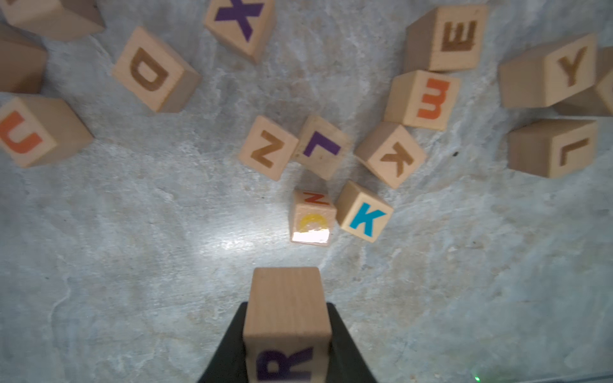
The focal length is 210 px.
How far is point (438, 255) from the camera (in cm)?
20.6
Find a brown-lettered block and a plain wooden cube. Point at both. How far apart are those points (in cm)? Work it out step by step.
Brown-lettered block: at (152, 71), depth ≈ 12.1 cm
Plain wooden cube: at (288, 329), depth ≈ 7.2 cm
Gap in the image plane ≈ 13.2 cm
Depth gap = 12.1 - 7.2 = 4.9 cm
Straight-line distance = √(gap in the image plane² + depth gap²) = √(13.2² + 4.9²) = 14.1 cm
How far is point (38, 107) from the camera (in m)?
0.129
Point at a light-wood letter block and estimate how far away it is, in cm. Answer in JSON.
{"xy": [539, 140], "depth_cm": 15.1}
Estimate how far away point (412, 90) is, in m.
0.132
